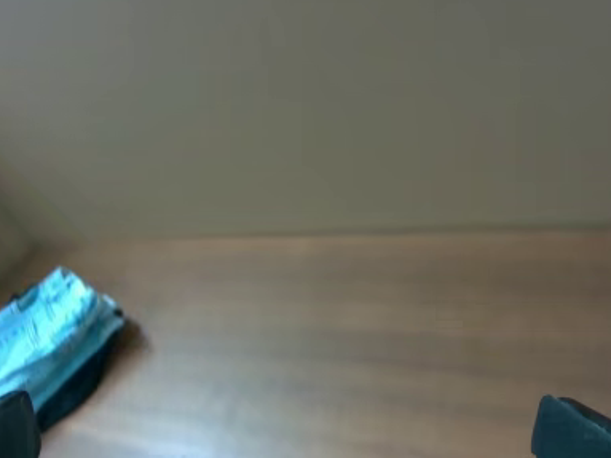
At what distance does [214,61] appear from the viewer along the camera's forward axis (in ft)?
2.135

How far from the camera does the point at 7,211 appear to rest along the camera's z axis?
3.420 feet

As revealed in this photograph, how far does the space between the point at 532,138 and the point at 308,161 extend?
28.3 centimetres

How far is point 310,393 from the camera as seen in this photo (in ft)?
1.943

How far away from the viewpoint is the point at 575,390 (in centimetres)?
50.2

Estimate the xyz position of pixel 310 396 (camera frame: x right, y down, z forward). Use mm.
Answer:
(5, 191, 588)

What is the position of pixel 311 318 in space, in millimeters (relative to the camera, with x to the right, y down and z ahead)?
(8, 118, 683)

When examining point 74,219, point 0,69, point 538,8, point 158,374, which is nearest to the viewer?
point 538,8

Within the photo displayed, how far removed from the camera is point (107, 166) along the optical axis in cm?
85.5

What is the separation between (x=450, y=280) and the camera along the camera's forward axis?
65.9cm

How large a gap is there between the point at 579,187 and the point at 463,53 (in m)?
0.221

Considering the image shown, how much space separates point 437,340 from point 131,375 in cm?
40.9

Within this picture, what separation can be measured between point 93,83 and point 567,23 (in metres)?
0.606

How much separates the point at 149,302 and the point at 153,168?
0.213 meters

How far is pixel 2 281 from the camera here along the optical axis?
3.315 feet

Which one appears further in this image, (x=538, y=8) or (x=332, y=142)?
(x=332, y=142)

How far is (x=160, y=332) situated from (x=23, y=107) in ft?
1.393

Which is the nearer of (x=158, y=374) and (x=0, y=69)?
(x=158, y=374)

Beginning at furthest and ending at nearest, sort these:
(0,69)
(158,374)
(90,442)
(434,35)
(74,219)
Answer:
(74,219) > (0,69) > (158,374) > (90,442) > (434,35)

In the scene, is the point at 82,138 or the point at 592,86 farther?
the point at 82,138

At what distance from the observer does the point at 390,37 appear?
563 millimetres

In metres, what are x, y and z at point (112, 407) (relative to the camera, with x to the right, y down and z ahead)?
(-0.251, 0.232, 0.666)

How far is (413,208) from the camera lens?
0.718 m
